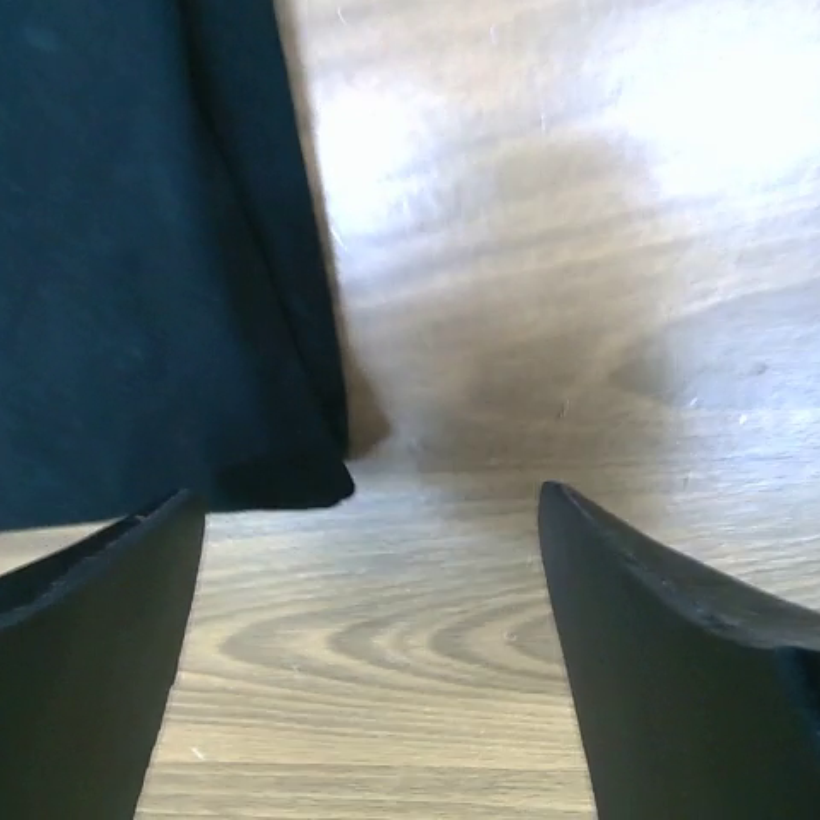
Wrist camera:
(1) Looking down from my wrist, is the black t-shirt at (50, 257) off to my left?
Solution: yes
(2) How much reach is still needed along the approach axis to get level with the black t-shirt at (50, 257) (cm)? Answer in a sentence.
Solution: I'd say 6.2 cm.
